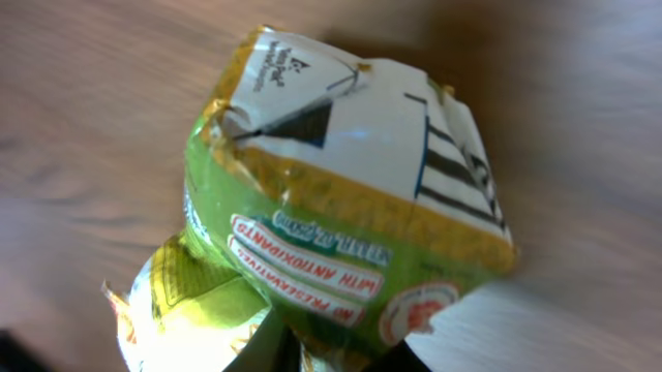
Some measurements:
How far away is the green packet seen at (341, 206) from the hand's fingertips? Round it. It's 5 centimeters.
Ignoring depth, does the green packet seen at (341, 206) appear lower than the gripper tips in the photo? No.
